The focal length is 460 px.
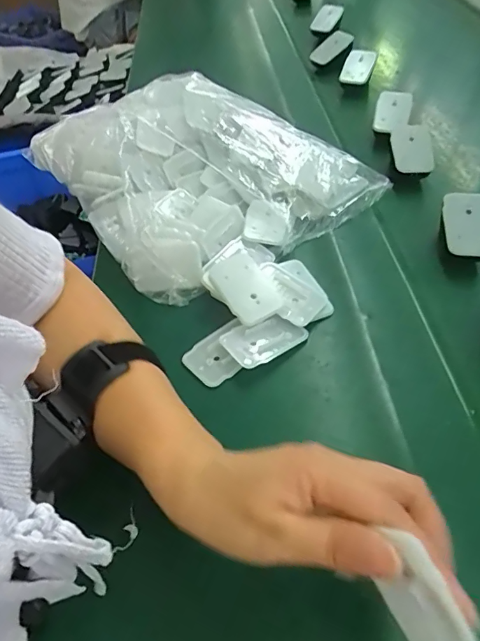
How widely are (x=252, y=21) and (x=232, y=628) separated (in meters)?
0.974

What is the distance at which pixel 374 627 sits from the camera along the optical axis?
248mm

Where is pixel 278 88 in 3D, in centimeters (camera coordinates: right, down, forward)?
(6.0, -36.3, 72.0)

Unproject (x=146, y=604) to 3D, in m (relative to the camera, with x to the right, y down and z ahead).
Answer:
(-0.053, 0.162, 0.261)

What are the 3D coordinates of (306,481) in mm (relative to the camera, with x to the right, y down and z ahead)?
(30, 73, 208)

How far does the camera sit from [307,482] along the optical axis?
208 millimetres

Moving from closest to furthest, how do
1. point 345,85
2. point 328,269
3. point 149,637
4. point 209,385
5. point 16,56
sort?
1. point 149,637
2. point 209,385
3. point 328,269
4. point 345,85
5. point 16,56

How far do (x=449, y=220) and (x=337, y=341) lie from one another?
0.159 metres

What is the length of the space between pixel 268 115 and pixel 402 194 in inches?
6.94

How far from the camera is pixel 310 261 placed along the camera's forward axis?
0.444m

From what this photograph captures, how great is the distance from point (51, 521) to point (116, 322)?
5.62 inches

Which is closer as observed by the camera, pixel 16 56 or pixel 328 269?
pixel 328 269

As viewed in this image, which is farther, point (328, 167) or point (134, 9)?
point (134, 9)

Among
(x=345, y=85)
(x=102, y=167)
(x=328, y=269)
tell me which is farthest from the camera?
(x=345, y=85)

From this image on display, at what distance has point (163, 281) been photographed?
1.404 feet

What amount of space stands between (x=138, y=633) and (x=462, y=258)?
0.378 m

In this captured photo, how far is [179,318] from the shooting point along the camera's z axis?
41.7 cm

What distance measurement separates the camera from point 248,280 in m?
0.399

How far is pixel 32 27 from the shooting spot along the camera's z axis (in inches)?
73.62

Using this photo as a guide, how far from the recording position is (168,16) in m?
1.181

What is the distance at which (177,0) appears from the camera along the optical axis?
1151 mm

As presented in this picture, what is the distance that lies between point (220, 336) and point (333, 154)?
239 millimetres

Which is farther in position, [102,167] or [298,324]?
[102,167]
